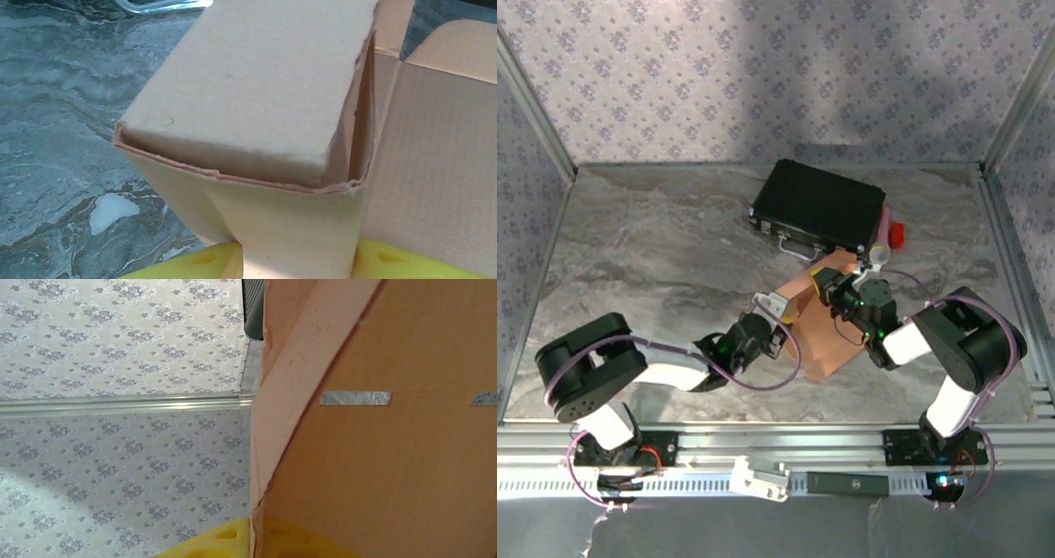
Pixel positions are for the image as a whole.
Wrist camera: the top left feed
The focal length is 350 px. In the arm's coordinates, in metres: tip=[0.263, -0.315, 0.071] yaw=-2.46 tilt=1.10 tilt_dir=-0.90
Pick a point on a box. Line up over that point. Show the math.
Box: at (268, 65)
Spot straight below the gripper: (293, 259)
Gap right in the picture ≈ -0.005 m
Gap up in the picture ≈ 0.024 m
Picture right, in the arm's axes = (cos(yaw), sin(yaw)) = (cos(-2.46), sin(-2.46)) = (-0.777, -0.630)
Picture up, in the arm's axes = (-sin(yaw), cos(yaw)) = (0.630, -0.777)
Move = gap right · picture right + gap up · picture up = -0.005 · (-0.777, -0.630) + 0.024 · (0.630, -0.777) = (0.019, -0.015) m
Goal = tip + move = (0.263, -0.315) + (0.019, -0.015) = (0.282, -0.330) m
Distance to move = √(0.019² + (-0.015)²) = 0.024 m
Lined up already (within 0.02 m)? 0.024 ≥ 0.02, so no
